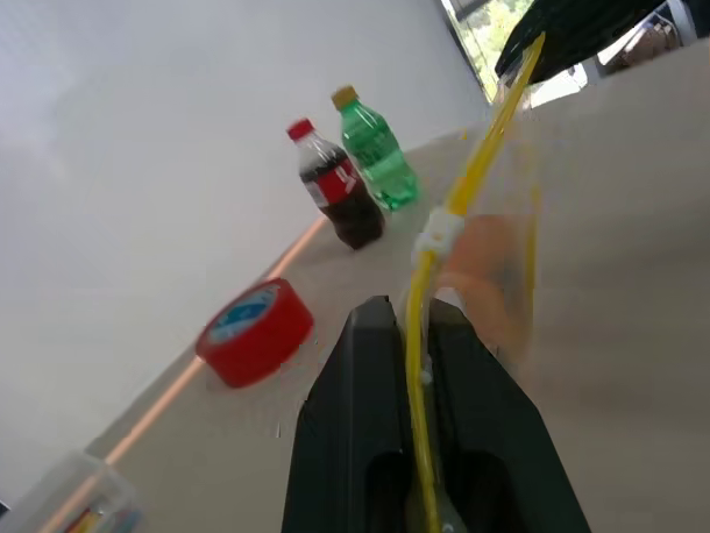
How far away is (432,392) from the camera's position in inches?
2.61

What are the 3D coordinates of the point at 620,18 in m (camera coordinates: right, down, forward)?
(0.068, -0.064, 0.116)

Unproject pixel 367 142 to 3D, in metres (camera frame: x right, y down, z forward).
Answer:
(0.014, -0.141, 0.524)

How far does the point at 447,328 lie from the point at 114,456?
48.6 cm

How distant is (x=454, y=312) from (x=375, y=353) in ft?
0.055

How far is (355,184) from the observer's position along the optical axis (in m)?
0.499

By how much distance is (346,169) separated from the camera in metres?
0.492

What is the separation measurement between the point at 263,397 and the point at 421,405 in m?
0.335

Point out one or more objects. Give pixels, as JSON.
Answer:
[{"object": "orange snack", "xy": [490, 257]}]

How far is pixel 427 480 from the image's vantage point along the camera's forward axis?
0.061 m

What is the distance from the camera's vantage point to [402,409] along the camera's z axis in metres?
0.063

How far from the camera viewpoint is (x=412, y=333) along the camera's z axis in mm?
72

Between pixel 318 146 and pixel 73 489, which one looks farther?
pixel 318 146

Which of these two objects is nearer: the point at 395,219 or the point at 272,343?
the point at 272,343

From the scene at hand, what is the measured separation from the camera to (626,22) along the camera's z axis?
11.8 centimetres

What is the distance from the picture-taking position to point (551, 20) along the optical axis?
119 mm

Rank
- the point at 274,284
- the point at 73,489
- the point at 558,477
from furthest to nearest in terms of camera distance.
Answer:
the point at 274,284
the point at 73,489
the point at 558,477

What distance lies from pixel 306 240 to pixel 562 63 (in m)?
0.568
